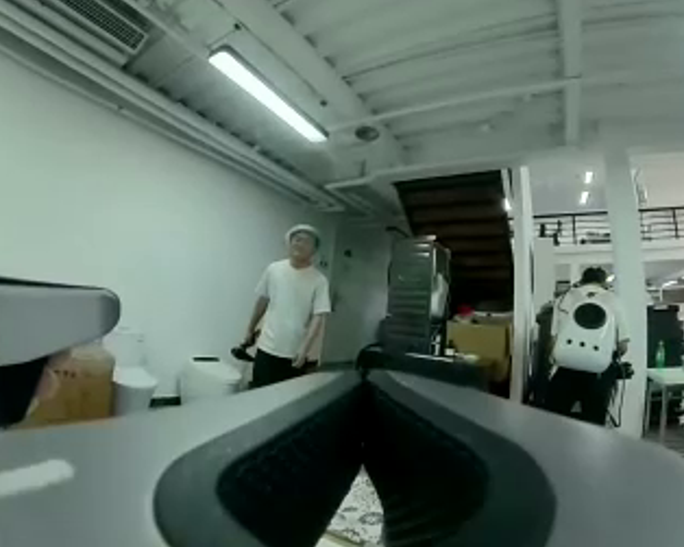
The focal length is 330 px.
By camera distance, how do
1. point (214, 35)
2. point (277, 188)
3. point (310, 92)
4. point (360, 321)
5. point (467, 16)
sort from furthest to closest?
point (360, 321) → point (277, 188) → point (310, 92) → point (214, 35) → point (467, 16)

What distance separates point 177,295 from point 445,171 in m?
2.807

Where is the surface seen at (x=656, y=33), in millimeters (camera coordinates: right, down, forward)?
(1885, -1340, 1110)

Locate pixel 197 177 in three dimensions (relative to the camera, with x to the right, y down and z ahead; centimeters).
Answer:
(-143.3, -89.4, 300.8)

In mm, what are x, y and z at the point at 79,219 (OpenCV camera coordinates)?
(-2062, -339, 2216)

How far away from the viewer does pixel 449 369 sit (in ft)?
7.428

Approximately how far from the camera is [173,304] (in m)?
2.901

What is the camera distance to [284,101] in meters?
2.001

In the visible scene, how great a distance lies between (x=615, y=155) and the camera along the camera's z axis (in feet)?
6.708

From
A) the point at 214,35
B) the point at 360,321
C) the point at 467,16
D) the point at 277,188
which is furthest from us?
the point at 360,321

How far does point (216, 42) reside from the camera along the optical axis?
6.200 feet

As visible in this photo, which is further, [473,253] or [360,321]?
[360,321]

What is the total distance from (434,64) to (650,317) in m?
2.568

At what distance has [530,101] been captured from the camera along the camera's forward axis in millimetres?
2068

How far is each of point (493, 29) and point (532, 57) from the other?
379mm

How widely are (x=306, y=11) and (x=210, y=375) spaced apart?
2.818 m

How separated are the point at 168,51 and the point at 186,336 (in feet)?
8.064

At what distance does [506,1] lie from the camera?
1.265 metres

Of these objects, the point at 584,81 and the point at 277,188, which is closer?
the point at 584,81

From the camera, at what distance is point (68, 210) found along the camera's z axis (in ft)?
7.027

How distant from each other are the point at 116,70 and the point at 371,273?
4.327 meters

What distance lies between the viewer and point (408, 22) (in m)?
1.565
